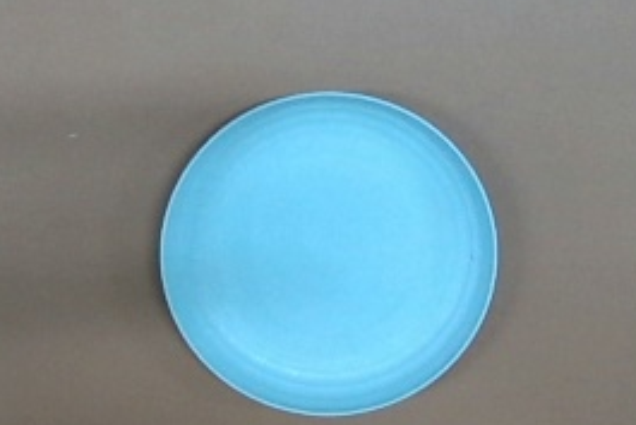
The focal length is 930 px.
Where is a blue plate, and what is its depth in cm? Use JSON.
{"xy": [332, 250], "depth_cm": 57.2}
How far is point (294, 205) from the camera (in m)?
0.566
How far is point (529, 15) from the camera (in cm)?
54.1
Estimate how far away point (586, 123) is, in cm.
55.4
